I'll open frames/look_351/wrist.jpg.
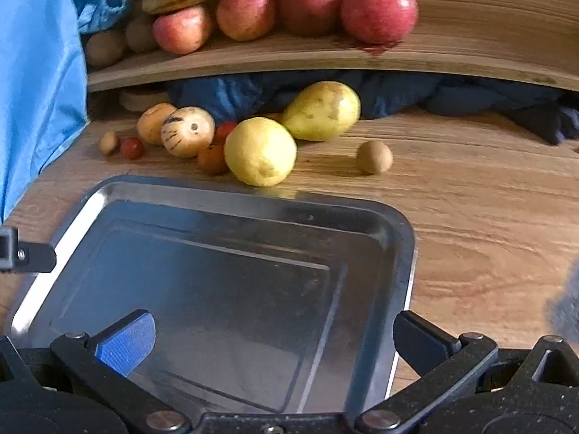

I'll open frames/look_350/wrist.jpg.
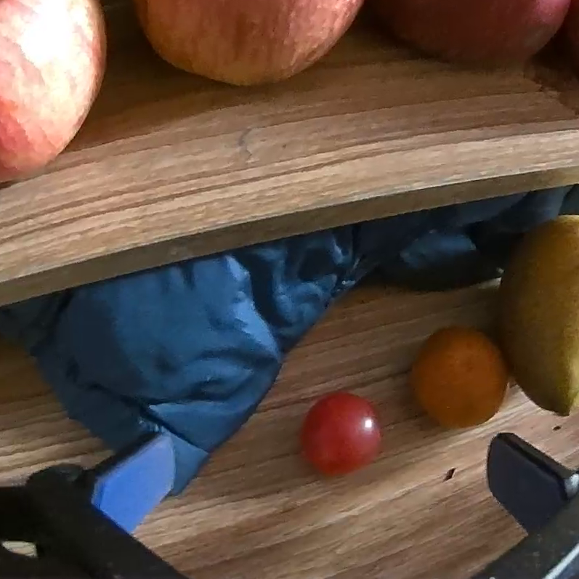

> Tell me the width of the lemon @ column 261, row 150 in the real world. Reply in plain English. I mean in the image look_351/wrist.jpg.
54 mm, roughly.
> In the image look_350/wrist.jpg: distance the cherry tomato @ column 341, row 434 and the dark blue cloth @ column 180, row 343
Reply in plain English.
My estimate is 53 mm.
